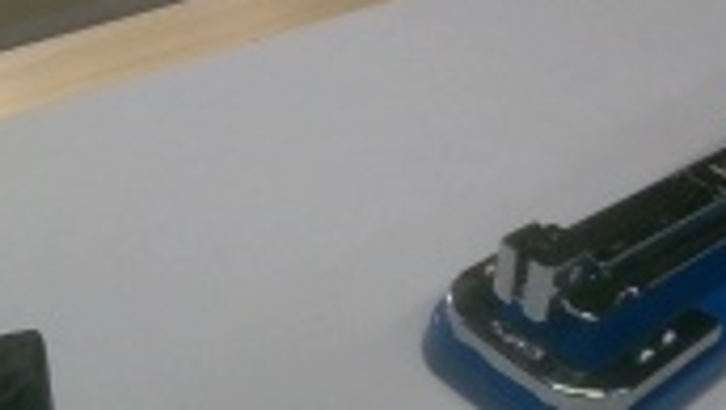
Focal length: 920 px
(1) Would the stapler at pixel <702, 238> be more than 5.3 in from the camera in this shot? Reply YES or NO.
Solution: YES.
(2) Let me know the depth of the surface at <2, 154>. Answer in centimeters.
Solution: 30.1 cm.
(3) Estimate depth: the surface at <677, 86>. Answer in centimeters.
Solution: 33.8 cm.
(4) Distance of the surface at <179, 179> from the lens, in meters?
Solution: 0.289 m.
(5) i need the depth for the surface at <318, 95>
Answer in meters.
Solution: 0.333 m.
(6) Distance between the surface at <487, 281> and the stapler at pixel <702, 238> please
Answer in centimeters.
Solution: 5.3 cm.
